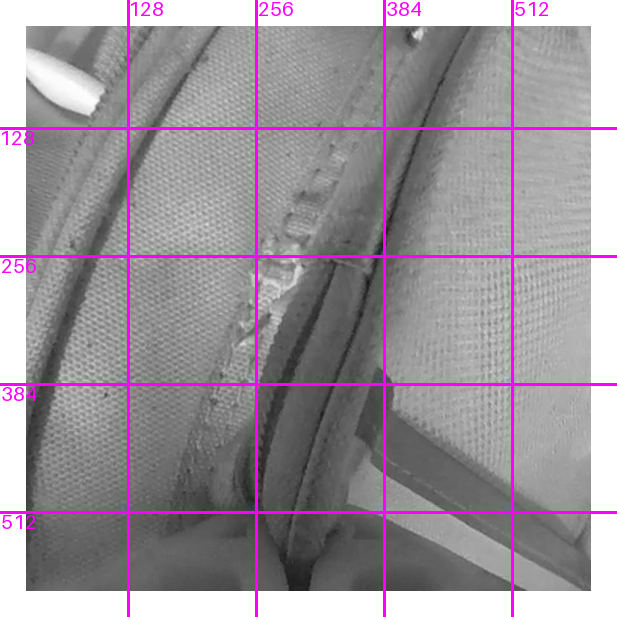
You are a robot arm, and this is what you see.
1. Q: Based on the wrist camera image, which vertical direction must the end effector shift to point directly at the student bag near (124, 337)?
Up.
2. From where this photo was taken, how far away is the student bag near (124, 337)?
About 9.2 cm.
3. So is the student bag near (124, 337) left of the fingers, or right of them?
Left.
